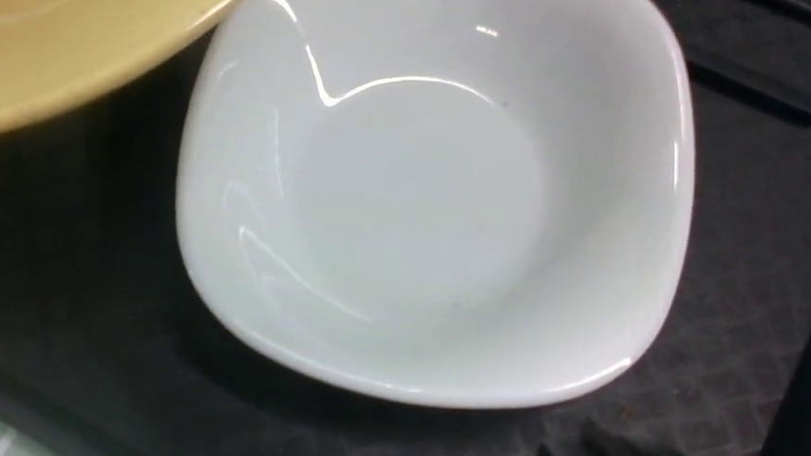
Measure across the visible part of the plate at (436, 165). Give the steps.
Real span ≈ 12.8 cm
Edges: (179, 163), (694, 163)
Span in the image = 694 − 179 = 515 px
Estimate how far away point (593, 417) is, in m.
0.226
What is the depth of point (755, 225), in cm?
24.0
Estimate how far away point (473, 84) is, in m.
0.244
